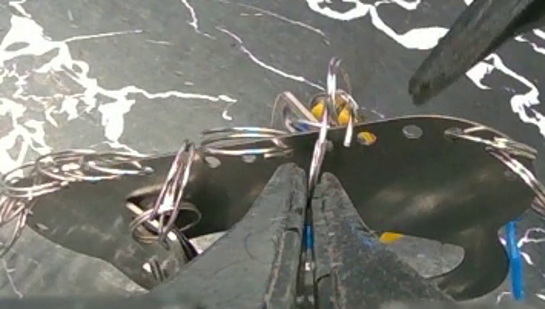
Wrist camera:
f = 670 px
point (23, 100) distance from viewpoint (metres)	0.26
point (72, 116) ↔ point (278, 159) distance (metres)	0.14
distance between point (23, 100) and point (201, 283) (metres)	0.20
